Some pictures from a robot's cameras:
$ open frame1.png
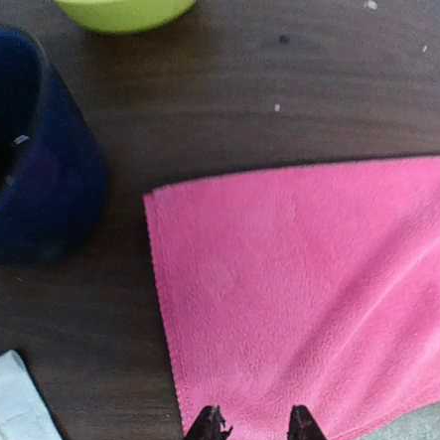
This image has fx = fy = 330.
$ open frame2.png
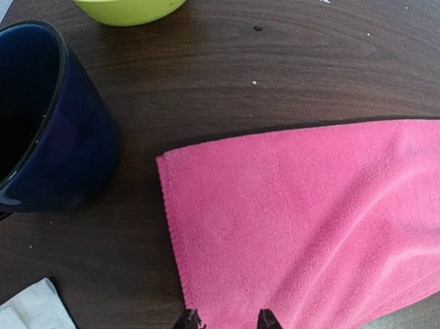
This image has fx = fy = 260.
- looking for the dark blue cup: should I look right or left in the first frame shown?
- Left.
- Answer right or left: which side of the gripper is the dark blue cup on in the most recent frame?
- Left.
